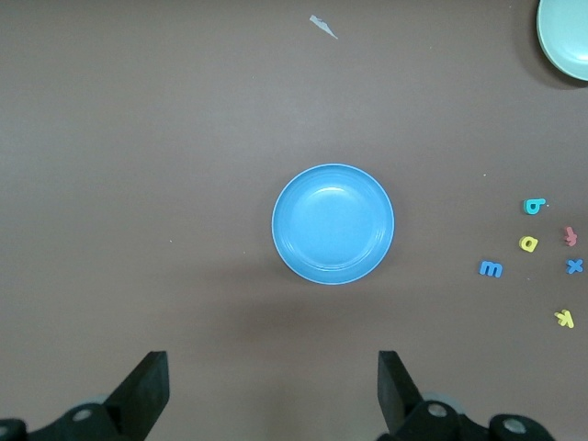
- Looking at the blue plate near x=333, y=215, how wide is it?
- ~19.6cm.
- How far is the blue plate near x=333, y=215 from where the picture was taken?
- ~59.1cm.
